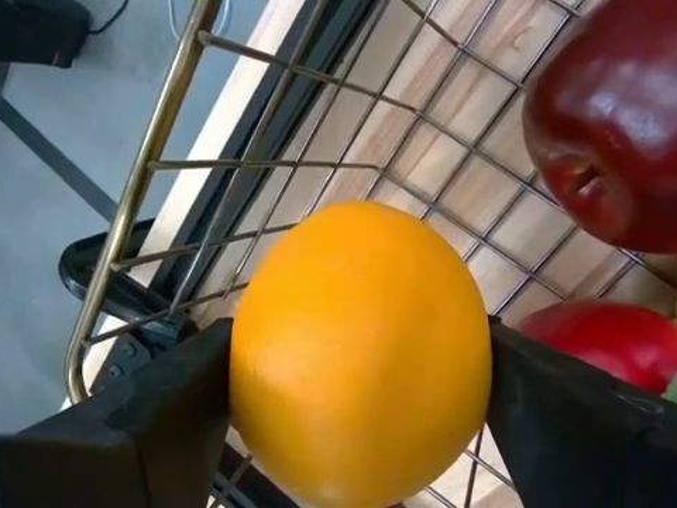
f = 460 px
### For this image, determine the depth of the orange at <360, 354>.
3.0 in

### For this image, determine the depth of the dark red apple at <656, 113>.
4.3 in

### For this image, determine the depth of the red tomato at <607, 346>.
5.8 in

